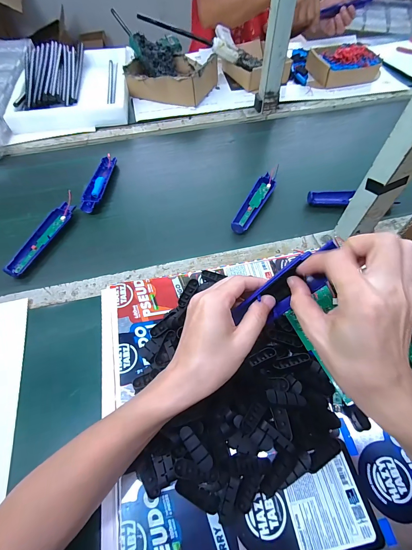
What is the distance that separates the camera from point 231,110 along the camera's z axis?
734 millimetres

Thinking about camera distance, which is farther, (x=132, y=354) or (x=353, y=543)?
(x=132, y=354)

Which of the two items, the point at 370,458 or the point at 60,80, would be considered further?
the point at 60,80

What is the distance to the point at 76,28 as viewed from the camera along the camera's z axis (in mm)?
1752

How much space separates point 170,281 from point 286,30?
596 millimetres

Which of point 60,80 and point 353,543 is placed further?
point 60,80

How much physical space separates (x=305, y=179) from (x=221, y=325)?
0.499m

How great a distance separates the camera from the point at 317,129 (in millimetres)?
715

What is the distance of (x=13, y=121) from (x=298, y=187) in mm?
714

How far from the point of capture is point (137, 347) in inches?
15.07

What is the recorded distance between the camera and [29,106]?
67.7 cm

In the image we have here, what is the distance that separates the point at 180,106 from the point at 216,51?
0.187m

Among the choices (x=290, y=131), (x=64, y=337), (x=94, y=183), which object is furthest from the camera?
(x=290, y=131)

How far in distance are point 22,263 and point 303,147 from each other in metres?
0.681

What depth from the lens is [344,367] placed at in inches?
8.29

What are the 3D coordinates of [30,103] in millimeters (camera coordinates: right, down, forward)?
(-438, -429, 673)

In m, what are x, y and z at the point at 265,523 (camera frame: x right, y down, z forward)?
(0.062, 0.259, 0.280)

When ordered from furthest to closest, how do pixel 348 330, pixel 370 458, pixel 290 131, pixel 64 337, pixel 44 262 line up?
pixel 290 131 > pixel 44 262 > pixel 64 337 > pixel 370 458 > pixel 348 330

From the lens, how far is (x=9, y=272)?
1.505 feet

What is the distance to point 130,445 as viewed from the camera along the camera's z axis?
9.37 inches

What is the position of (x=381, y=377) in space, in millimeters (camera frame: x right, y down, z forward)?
(131, 77, 201)

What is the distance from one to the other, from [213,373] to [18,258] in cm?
42.9

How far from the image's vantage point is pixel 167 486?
29.2 cm
